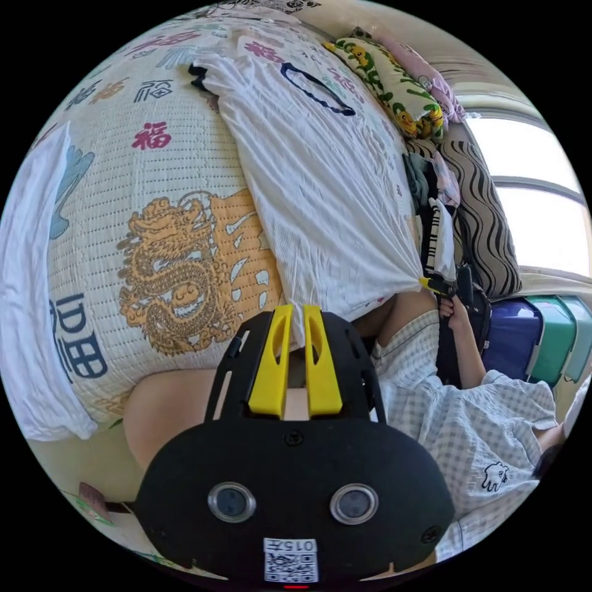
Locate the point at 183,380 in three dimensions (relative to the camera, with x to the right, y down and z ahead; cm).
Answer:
(-15.3, 10.4, 18.6)

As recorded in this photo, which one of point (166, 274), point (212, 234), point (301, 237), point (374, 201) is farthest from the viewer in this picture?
point (374, 201)

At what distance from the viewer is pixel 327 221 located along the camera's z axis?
13.03 inches

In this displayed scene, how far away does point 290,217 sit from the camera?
0.897ft

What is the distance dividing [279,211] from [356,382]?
270 mm

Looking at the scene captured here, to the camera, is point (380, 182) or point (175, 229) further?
point (380, 182)

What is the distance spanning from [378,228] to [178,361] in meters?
0.55

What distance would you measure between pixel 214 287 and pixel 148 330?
0.339 ft

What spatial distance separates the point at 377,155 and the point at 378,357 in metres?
0.76

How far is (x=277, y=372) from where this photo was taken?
0.07m

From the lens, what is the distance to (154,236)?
156mm

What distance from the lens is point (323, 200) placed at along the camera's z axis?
1.057 feet

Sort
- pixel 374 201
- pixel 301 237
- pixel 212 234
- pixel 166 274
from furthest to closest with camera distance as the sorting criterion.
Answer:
pixel 374 201 > pixel 301 237 > pixel 212 234 > pixel 166 274

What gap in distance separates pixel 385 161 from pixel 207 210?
730 mm

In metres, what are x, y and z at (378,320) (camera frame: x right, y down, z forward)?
(0.354, 0.083, 0.718)

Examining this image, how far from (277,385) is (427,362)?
60.9cm

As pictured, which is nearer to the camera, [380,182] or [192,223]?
[192,223]

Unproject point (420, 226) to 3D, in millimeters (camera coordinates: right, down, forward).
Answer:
(693, -432, 785)

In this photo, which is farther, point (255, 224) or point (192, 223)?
point (255, 224)

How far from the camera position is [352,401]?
2.41 inches

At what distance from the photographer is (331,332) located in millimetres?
95

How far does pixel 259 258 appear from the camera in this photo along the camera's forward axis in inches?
9.98

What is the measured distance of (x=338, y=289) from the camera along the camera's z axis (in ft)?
1.22
